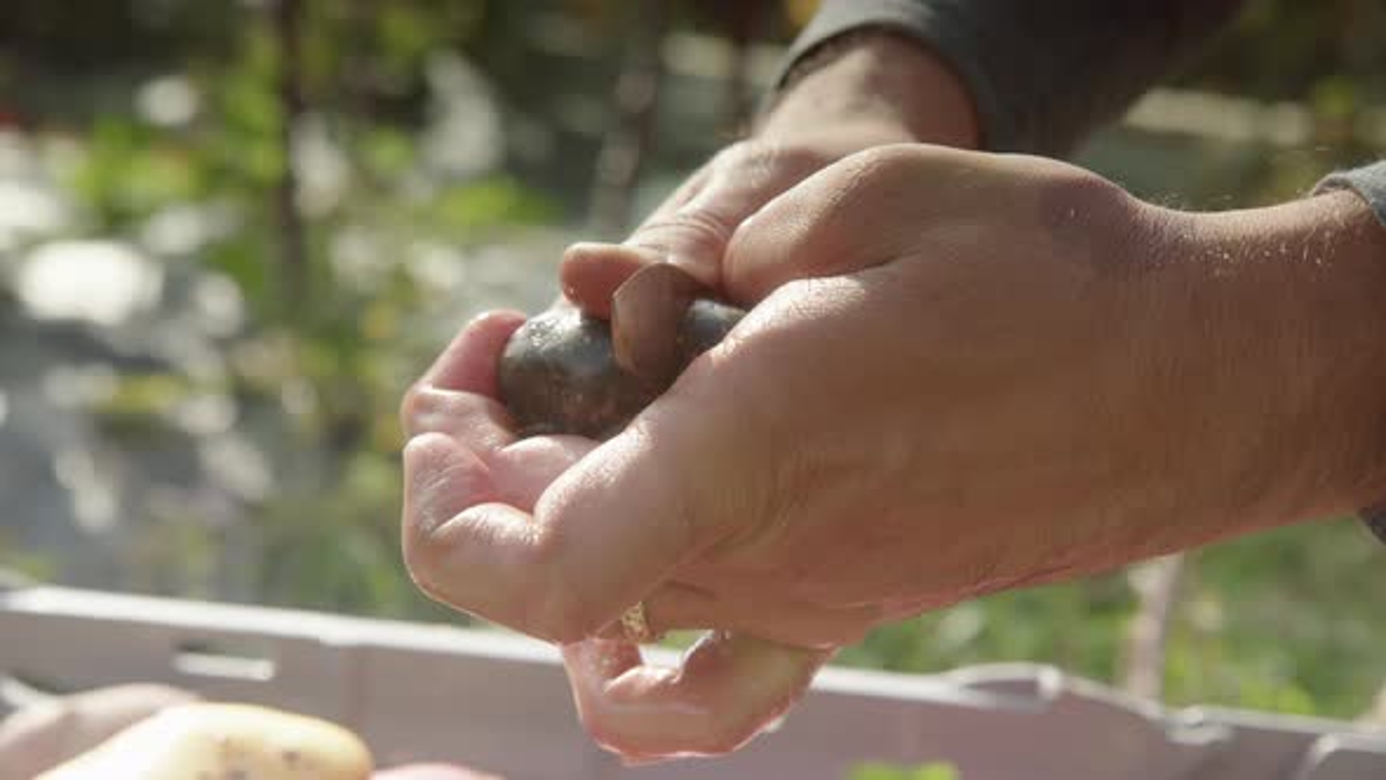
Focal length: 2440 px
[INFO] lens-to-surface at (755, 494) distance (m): 0.56
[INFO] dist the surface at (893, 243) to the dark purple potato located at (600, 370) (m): 0.09
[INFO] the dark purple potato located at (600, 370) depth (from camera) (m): 0.62
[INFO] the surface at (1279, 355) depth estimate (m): 0.60
